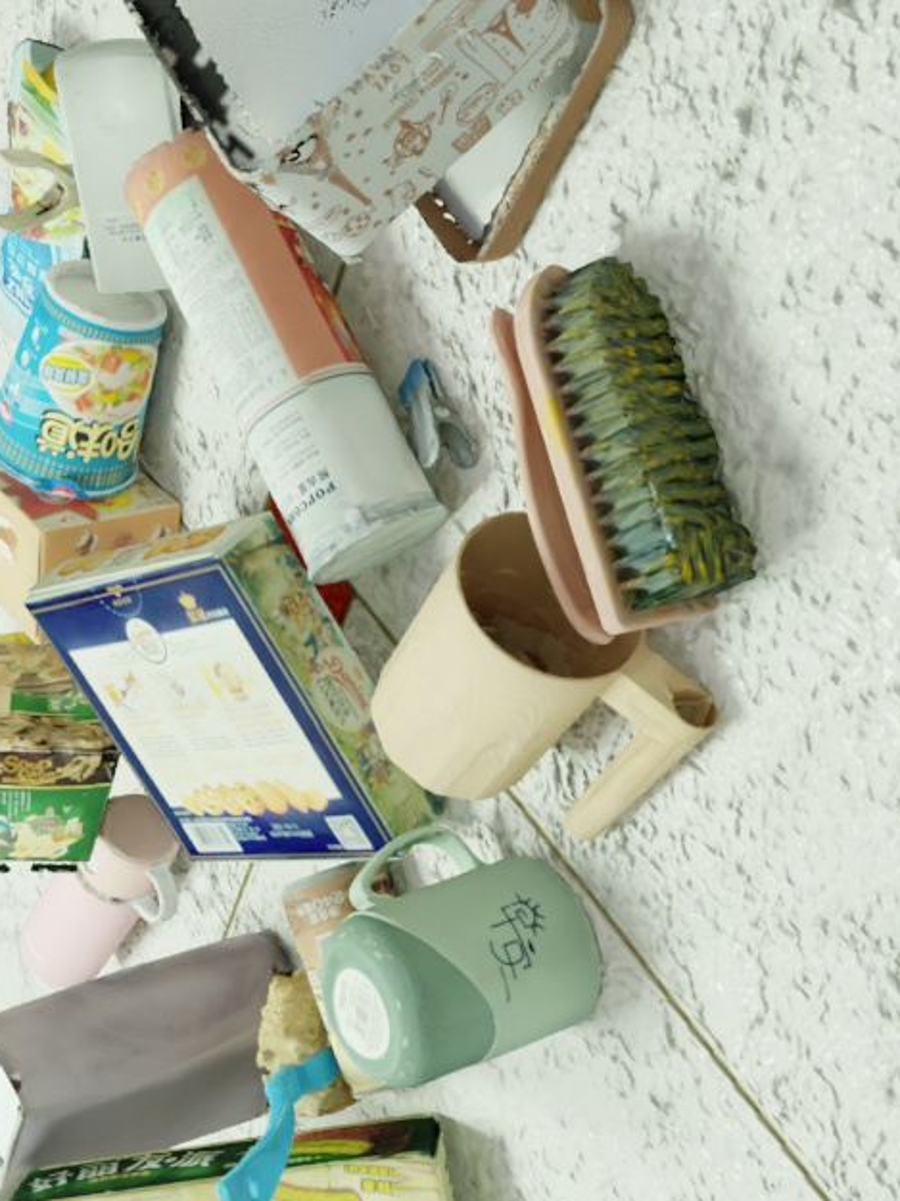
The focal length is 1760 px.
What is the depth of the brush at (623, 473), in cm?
67.6
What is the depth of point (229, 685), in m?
0.883
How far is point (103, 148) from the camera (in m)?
0.900
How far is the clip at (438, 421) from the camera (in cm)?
79.9
